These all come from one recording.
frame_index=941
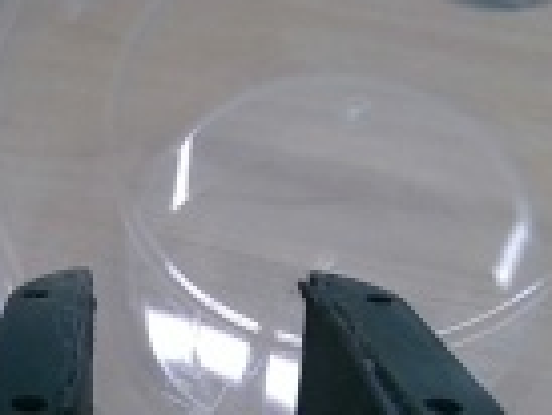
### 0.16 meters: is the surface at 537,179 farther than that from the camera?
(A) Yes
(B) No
A

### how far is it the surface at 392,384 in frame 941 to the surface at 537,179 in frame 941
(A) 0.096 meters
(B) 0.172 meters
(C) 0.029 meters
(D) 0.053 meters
B

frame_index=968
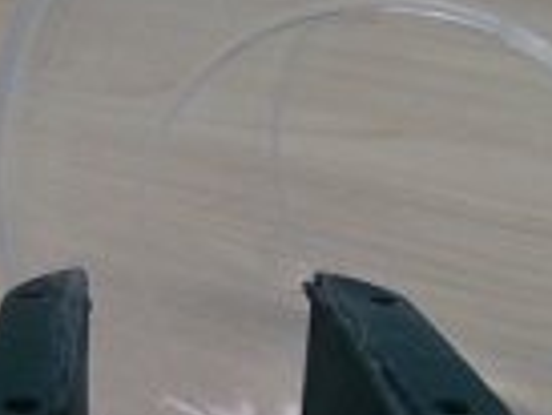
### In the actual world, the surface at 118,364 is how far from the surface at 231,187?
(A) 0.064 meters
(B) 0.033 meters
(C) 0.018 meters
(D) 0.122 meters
A

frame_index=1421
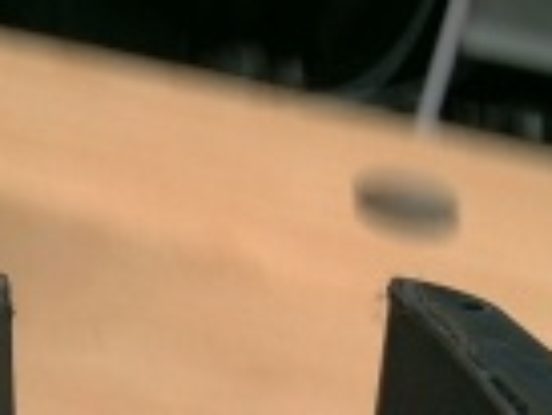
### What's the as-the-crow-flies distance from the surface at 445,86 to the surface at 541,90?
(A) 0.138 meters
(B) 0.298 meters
B

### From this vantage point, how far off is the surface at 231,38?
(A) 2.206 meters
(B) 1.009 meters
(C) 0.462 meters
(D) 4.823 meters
A

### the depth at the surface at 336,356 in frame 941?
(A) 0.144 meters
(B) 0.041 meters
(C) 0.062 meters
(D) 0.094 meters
D

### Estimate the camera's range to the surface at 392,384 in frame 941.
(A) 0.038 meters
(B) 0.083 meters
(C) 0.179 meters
B

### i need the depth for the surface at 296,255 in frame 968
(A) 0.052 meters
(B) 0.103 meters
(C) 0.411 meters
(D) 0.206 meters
D

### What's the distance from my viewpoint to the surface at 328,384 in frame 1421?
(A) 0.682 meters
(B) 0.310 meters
B

